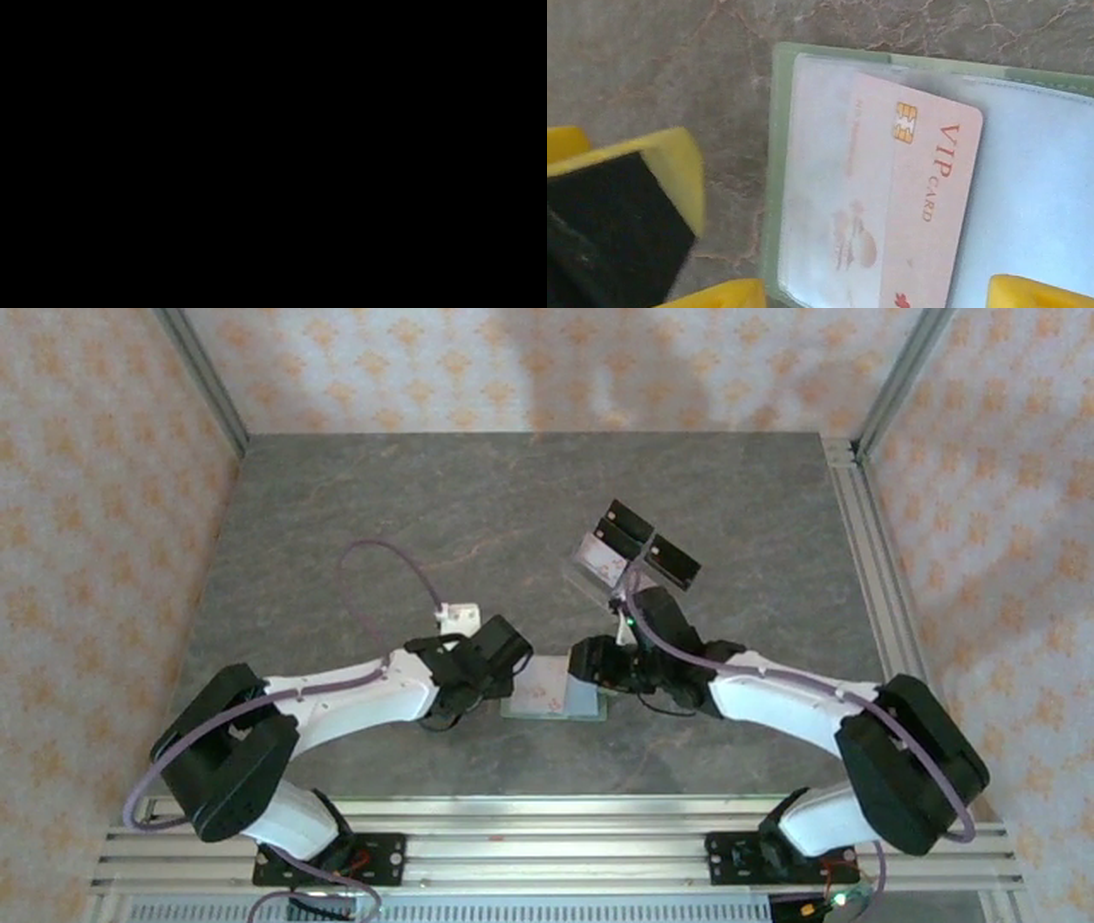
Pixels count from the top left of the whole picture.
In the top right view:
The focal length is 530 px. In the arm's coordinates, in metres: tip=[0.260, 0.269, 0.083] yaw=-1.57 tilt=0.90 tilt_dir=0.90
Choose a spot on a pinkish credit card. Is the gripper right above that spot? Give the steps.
Pinkish credit card: pixel (921, 214)
Spot straight below the gripper: (1033, 248)
Offset right in the image ~ -0.036 m
Offset up in the image ~ 0.004 m
Image right, in the arm's axes = (cos(yaw), sin(yaw)) = (cos(-1.57), sin(-1.57)) = (0.001, -1.000)
Image up, in the arm's axes = (-sin(yaw), cos(yaw)) = (1.000, 0.001)
Move = offset right * image right + offset up * image up = -0.036 * (0.001, -1.000) + 0.004 * (1.000, 0.001) = (0.004, 0.036) m
Target = tip + move = (0.260, 0.269) + (0.004, 0.036) = (0.264, 0.305) m
Distance to move = sqrt(0.004**2 + 0.036**2) = 0.036 m
Lined up (within 0.02 m)? 0.036 >= 0.02, so no
